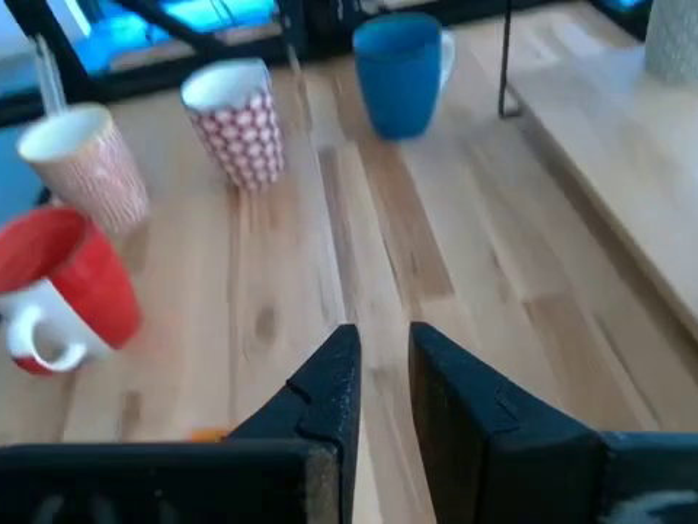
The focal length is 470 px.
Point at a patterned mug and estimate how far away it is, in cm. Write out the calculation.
Pixel: (233, 124)
Edges: (220, 61), (245, 188)
Apparent span = √((245 - 220)² + (188 - 61)²) = 129 px
Physical span ≈ 12.6 cm
Distance = focal length · physical span / apparent span = 470 · 12.6 / 129 = 45.9 cm
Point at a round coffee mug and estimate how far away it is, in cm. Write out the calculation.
Pixel: (35, 259)
Edges: (15, 221), (93, 354)
Apparent span = √((93 - 15)² + (354 - 221)²) = 154 px
Physical span ≈ 11.6 cm
Distance = focal length · physical span / apparent span = 470 · 11.6 / 154 = 35.4 cm
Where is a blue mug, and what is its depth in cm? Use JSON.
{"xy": [400, 104], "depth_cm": 46.8}
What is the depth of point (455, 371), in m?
0.079
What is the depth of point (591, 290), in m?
0.354
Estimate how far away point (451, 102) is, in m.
0.549
